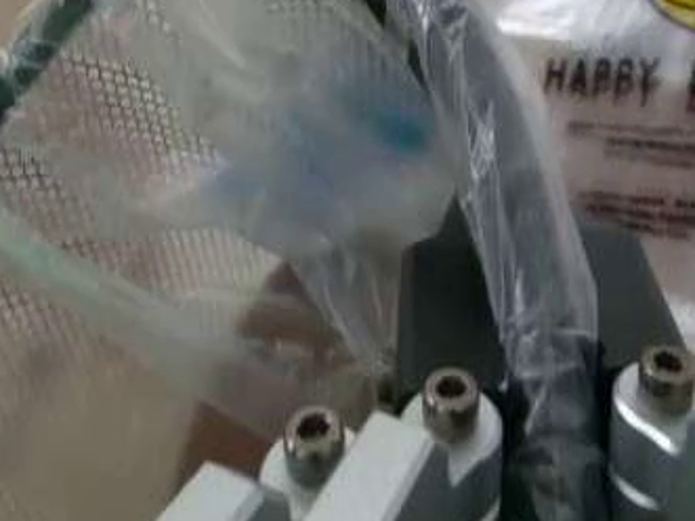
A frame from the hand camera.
[request] What distance separates point <82, 366> from the camera in cm? Leave out the unit.
[reply] 21.3
[request] what is distance of point <34, 276> to the camera
I need it in cm. Leave out the unit.
[reply] 20.5
[request] distance camera point <26, 284>
I need it in cm. Leave out the unit.
[reply] 20.6
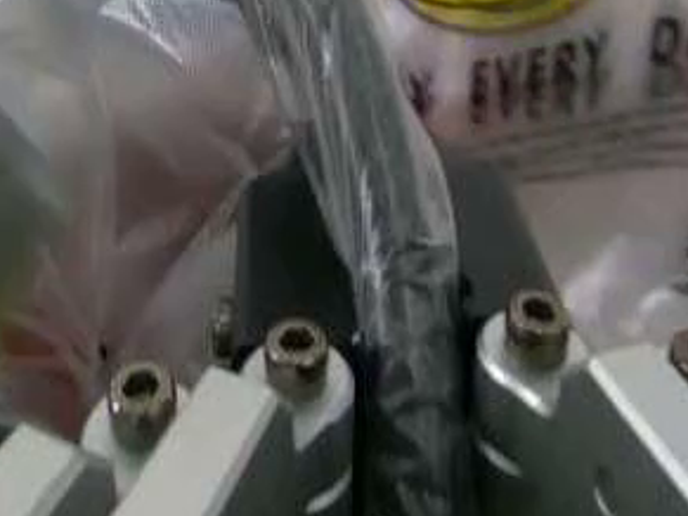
[request] What distance separates point <632, 98> from the camera in cm? Leave out the unit.
[reply] 36.0
[request] what is distance of point <436, 72> to the camera
I need it in cm. Leave out the unit.
[reply] 37.3
[request] distance camera point <431, 318>
I need it in cm. Leave out the unit.
[reply] 10.4
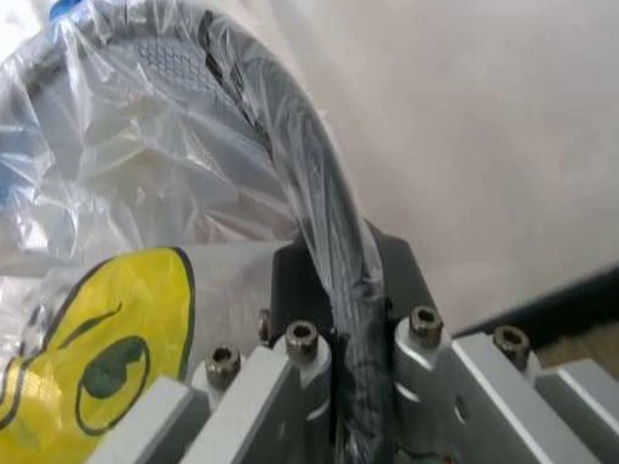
[request] What distance separates point <457, 310> from the camera in cm? Leave out the unit.
[reply] 44.7
[request] what is distance of point <299, 41> to the camera
I need it in cm. Leave out the unit.
[reply] 36.4
[request] distance camera point <520, 22>
I need it in cm. Leave out the unit.
[reply] 33.2
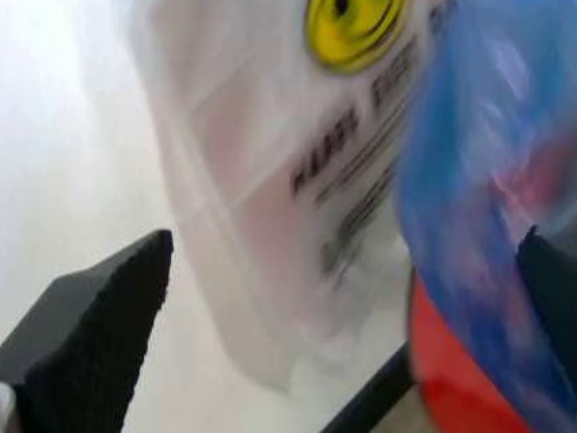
[request] What distance separates point <35, 345> from the camera in cm? Leave out the unit.
[reply] 8.0
[request] what is distance of point <164, 80> to the camera
I need it in cm. Leave out the unit.
[reply] 25.4
[request] distance camera point <277, 65>
I need it in cm. Leave out the unit.
[reply] 31.1
